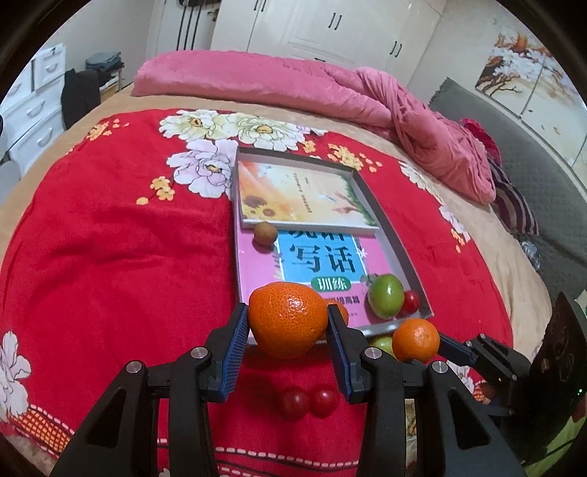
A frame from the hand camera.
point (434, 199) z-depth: 465mm
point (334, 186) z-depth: 369mm
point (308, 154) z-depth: 418mm
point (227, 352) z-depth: 77mm
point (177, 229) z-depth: 232mm
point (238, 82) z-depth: 523mm
